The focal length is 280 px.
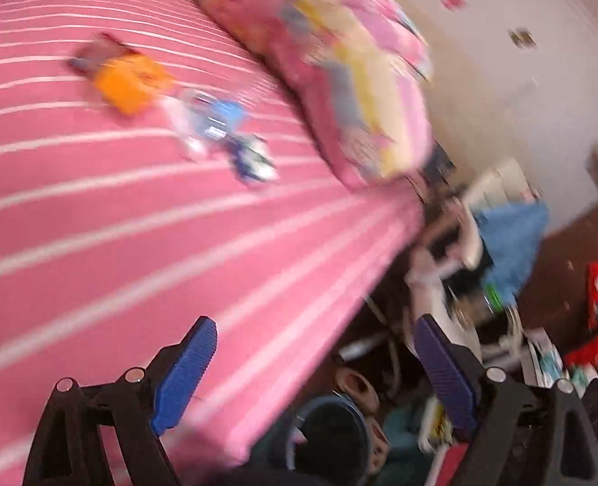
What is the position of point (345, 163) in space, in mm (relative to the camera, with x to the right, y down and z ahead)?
(114, -197, 656)

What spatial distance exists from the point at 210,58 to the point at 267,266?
0.540 meters

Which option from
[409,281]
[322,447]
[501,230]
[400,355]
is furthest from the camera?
[400,355]

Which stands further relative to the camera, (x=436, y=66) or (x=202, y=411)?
(x=436, y=66)

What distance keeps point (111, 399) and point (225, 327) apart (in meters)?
0.219

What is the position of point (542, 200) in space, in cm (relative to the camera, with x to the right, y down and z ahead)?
(120.0, -21.8, 95.6)

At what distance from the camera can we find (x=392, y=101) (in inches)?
22.83

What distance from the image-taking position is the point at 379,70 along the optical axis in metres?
0.559

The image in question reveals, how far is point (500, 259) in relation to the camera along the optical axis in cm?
103.1

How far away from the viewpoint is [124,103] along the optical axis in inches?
10.29

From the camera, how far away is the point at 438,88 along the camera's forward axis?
4.669 ft

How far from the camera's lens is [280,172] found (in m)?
0.508

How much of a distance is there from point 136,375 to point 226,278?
233 mm

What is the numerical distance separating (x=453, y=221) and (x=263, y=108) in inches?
33.79

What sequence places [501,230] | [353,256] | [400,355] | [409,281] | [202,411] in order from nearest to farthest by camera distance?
[202,411] < [353,256] < [409,281] < [501,230] < [400,355]

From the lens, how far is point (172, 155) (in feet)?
1.091

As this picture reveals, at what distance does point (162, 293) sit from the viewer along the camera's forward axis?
0.787 feet

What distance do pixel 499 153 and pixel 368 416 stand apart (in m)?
1.680

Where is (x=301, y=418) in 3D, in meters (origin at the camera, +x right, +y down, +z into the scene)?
(0.001, 0.356, 0.481)

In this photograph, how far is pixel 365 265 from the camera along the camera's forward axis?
57.4 cm

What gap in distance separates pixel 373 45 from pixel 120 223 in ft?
2.151

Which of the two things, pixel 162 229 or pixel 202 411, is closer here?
pixel 202 411

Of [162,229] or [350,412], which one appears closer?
[162,229]
